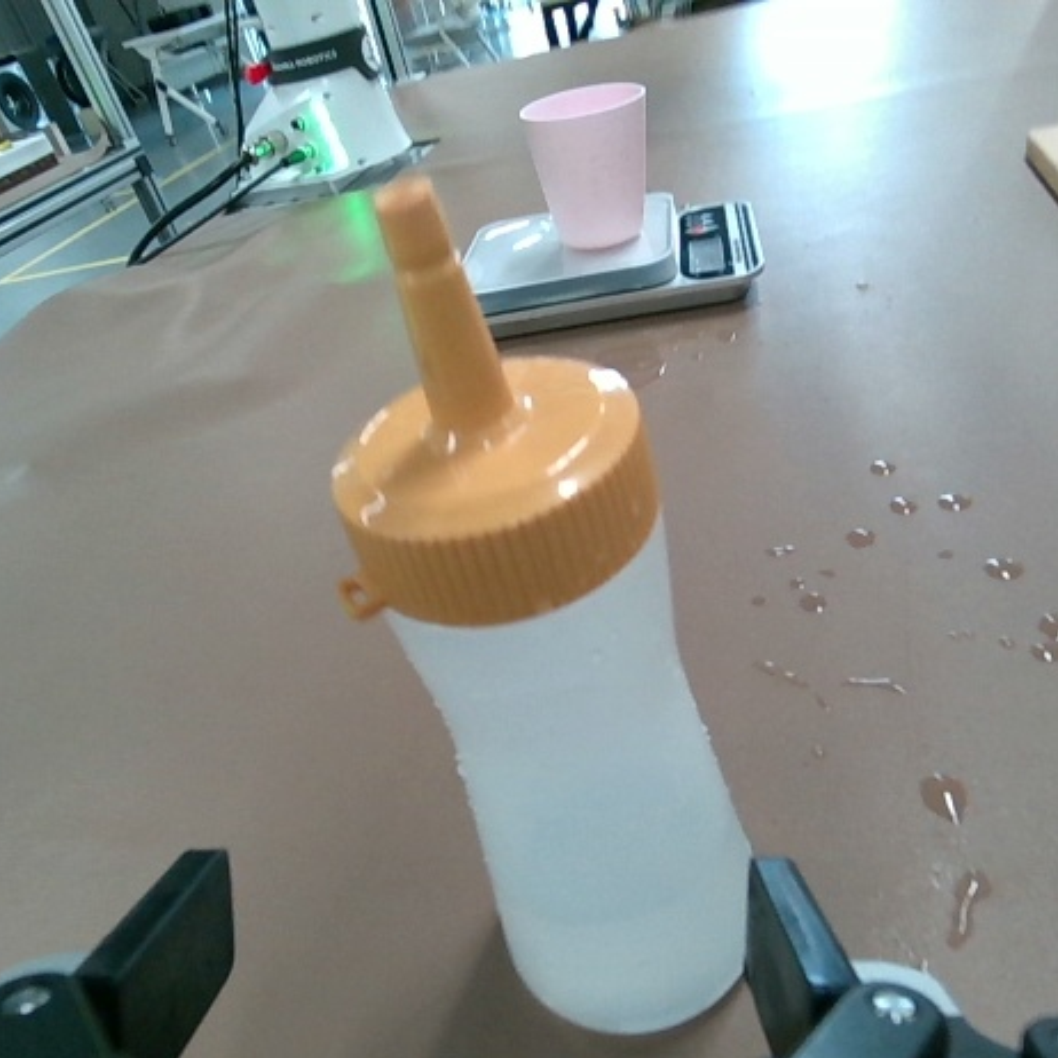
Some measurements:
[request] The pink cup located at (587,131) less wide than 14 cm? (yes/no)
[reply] yes
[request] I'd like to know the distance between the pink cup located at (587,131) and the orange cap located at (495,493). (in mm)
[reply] 455 mm
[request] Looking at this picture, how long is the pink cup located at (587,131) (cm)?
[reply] 10.1 cm
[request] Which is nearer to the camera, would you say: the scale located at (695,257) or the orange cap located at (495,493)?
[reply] the orange cap
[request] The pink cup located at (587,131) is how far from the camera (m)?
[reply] 0.516 m
